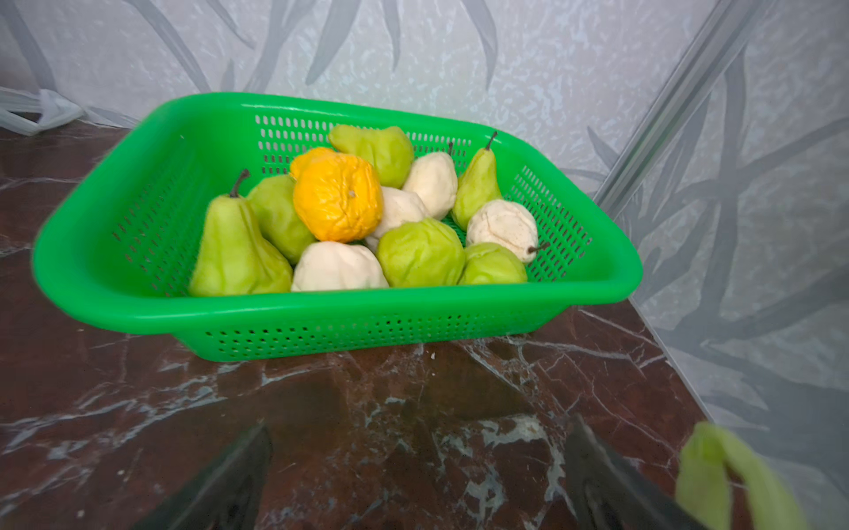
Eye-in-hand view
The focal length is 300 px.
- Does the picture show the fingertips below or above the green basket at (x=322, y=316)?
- The fingertips appear below the green basket at (x=322, y=316) in the picture.
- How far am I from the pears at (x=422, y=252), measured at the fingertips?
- 14.3cm, roughly.
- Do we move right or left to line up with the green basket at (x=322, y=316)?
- My answer: left.
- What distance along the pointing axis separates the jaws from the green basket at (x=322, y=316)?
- About 6.0cm, forward only.
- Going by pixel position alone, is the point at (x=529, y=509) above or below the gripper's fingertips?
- The point at (x=529, y=509) appears below the gripper's fingertips in the image.
